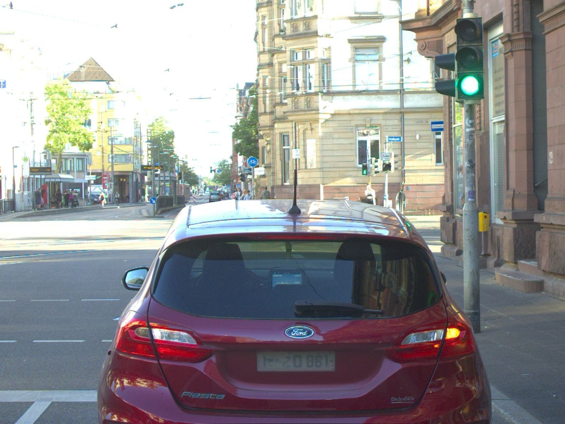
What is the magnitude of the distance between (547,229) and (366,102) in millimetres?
45828

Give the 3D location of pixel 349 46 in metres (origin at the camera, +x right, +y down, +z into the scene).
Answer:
(3.45, -8.48, 62.42)

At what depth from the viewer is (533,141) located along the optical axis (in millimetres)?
17055

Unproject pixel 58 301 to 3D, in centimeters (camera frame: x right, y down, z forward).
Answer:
(-302, 120, 1635)

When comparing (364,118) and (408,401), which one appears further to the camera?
(364,118)

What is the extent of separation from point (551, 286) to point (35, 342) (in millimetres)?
6737

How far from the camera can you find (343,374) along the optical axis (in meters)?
4.66

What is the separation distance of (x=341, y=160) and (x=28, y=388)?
176 feet

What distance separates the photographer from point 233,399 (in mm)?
4557

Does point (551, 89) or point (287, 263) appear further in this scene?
point (551, 89)

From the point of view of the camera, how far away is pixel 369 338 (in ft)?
15.4

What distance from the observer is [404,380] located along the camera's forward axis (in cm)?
470

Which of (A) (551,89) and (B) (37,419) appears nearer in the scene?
(B) (37,419)

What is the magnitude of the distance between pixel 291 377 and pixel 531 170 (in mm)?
13008

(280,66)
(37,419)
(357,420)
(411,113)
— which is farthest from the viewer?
(280,66)

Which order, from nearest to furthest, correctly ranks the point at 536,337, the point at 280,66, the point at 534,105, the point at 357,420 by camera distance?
1. the point at 357,420
2. the point at 536,337
3. the point at 534,105
4. the point at 280,66

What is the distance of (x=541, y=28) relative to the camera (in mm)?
17018

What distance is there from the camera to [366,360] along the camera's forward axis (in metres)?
4.67

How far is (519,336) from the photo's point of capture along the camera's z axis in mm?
11967

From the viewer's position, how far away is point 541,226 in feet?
55.8

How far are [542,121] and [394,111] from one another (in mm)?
45327

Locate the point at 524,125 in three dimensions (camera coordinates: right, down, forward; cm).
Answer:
(345, -122, 1721)

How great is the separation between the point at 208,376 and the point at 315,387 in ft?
1.36
